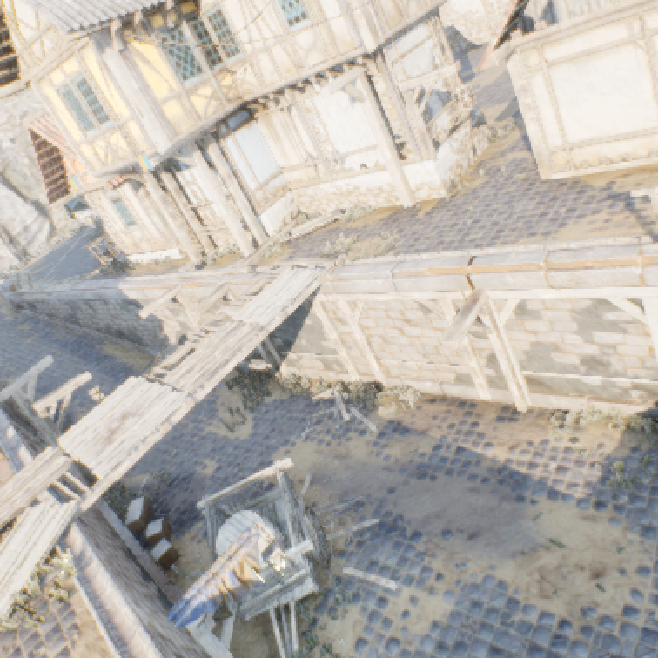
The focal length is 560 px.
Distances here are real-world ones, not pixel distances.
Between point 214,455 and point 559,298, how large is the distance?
9.67 meters

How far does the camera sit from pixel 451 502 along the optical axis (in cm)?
1075

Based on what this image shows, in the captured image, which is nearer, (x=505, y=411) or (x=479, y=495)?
(x=479, y=495)

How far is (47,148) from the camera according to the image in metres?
18.8

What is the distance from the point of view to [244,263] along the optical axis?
15.5 meters

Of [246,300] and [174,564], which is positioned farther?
[246,300]

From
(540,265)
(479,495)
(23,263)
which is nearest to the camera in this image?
(540,265)

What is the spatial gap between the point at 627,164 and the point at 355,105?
21.1 feet

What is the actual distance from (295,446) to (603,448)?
22.5ft

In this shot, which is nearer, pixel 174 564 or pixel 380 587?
pixel 380 587

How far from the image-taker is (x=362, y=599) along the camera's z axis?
32.8ft

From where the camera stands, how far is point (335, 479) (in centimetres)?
1252

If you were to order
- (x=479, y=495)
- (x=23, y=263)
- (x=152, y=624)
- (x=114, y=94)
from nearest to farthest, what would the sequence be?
(x=152, y=624) → (x=479, y=495) → (x=114, y=94) → (x=23, y=263)

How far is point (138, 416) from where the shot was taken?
10.9m

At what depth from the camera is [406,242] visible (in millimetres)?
12672

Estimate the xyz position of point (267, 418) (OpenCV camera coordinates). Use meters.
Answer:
(-1.69, 2.36, 15.46)

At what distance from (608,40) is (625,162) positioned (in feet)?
7.94

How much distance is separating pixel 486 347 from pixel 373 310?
2.63m

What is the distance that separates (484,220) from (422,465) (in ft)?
17.4

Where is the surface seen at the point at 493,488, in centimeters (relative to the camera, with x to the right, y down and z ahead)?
(300, 284, 1061)

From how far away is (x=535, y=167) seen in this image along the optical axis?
12938 mm

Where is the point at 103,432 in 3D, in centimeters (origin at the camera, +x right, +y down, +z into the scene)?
(-436, 195, 1094)

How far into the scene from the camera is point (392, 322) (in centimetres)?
1263
